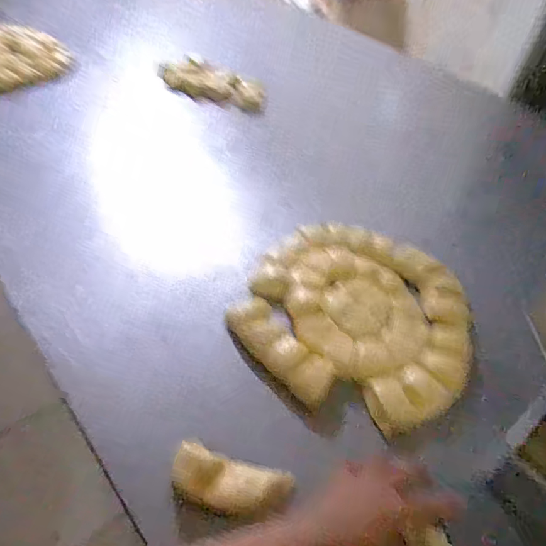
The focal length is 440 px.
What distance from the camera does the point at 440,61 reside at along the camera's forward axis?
253.1cm

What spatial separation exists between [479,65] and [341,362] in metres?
2.504

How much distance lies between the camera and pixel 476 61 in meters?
2.419

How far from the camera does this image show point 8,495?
27.0cm

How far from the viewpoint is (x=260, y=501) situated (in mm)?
394

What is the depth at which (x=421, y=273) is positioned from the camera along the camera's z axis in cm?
61.8

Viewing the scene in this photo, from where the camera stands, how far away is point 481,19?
2317 millimetres

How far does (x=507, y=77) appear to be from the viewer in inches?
91.45

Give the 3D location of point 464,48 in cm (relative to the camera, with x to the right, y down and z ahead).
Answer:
(105.2, -123.2, 242.6)

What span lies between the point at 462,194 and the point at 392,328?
153.0 cm

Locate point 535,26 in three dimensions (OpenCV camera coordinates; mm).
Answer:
(1278, -1199, 2149)

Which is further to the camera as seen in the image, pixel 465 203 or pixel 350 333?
pixel 465 203

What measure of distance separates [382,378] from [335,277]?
15.2 cm

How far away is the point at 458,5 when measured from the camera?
2379mm

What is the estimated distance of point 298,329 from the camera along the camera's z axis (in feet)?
1.767

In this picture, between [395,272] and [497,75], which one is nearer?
[395,272]

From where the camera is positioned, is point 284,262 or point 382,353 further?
point 284,262

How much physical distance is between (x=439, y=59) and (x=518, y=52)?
423mm

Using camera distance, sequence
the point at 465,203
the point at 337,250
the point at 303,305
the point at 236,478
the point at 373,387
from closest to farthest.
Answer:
1. the point at 236,478
2. the point at 373,387
3. the point at 303,305
4. the point at 337,250
5. the point at 465,203

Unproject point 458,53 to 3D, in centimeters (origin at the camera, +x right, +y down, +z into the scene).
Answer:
(103.7, -122.8, 247.3)

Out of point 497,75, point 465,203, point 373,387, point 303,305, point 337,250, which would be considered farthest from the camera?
point 497,75

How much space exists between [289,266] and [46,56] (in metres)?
0.833

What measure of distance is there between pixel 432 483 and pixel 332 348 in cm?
17.0
